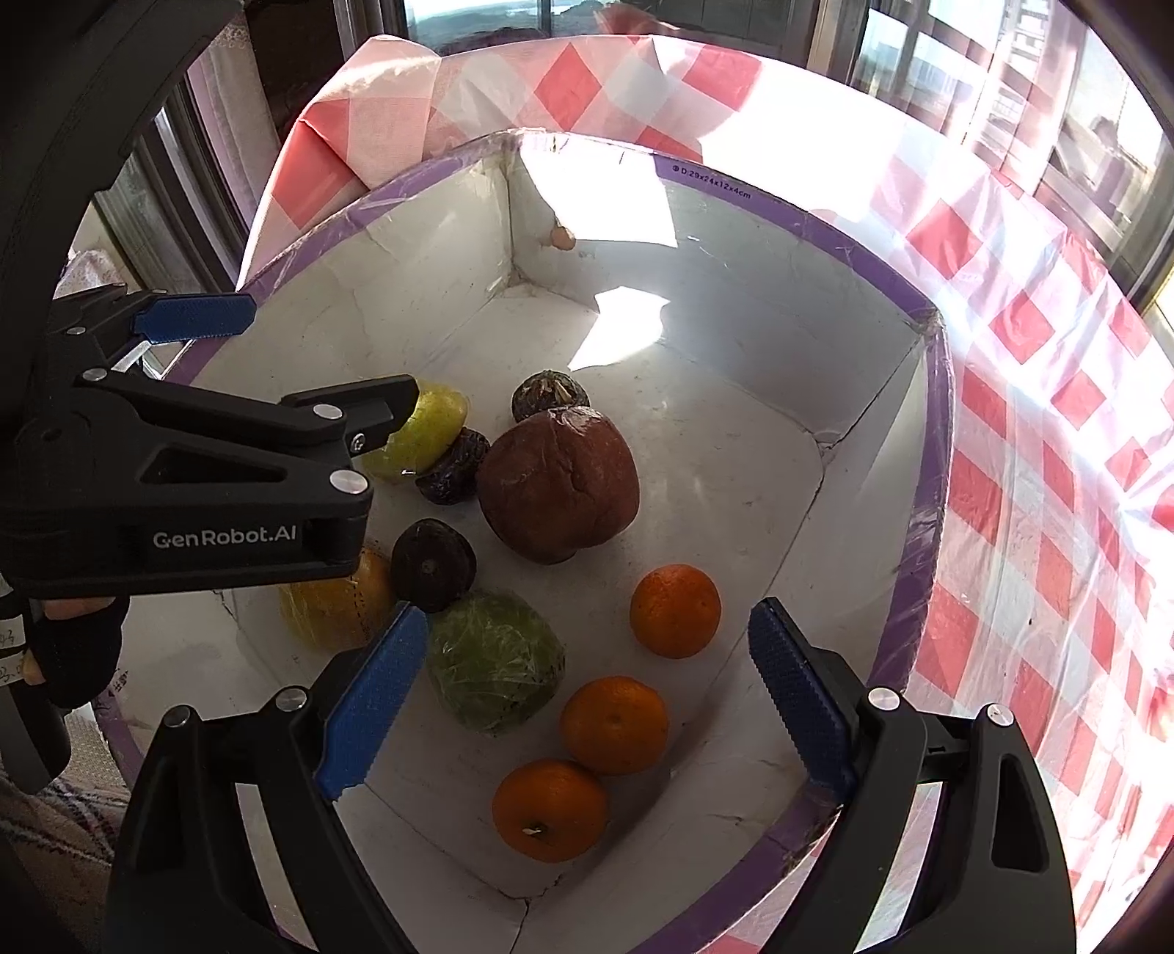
the large brown wrinkled fruit at 556,481 aperture needed: 0.063 metres
the yellow-green fruit at 434,425 vs the green fruit at 495,657 farther: the yellow-green fruit
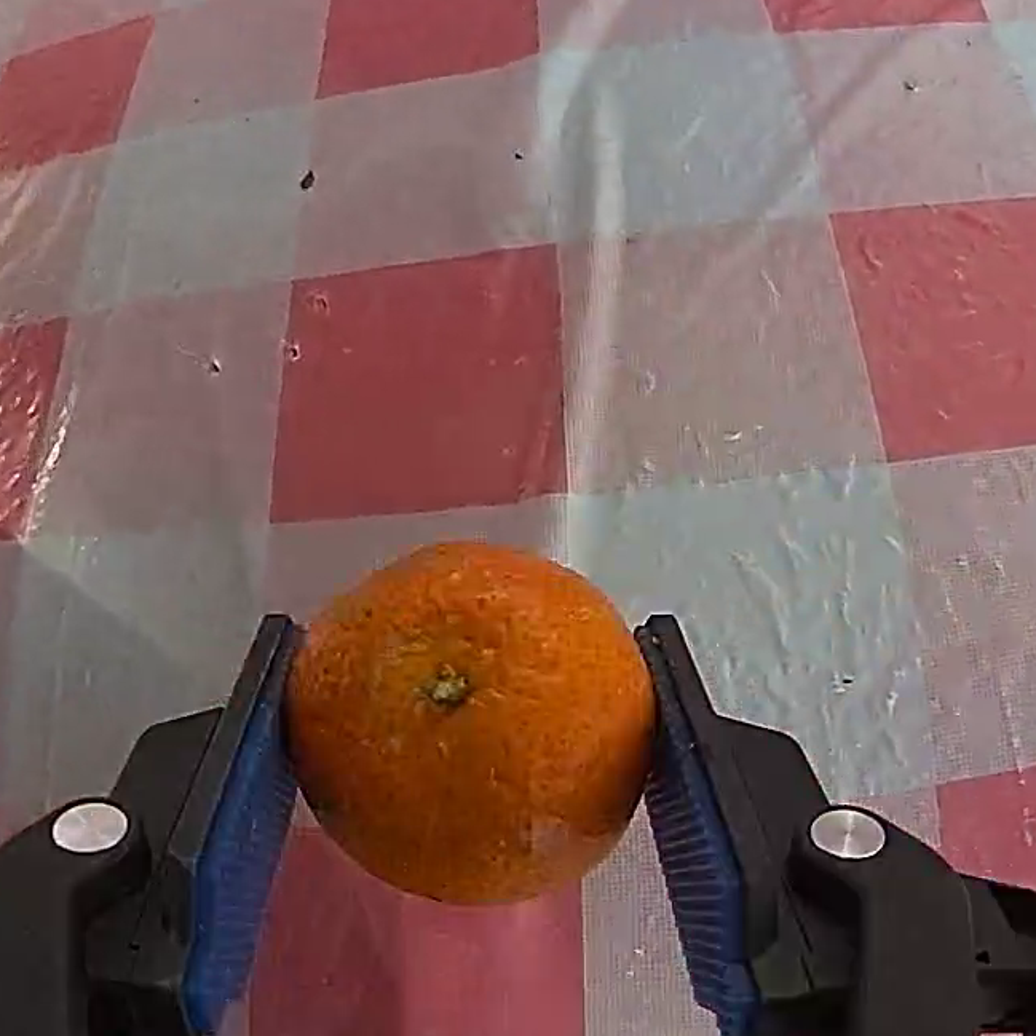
the big orange aperture needed: 0.039 metres
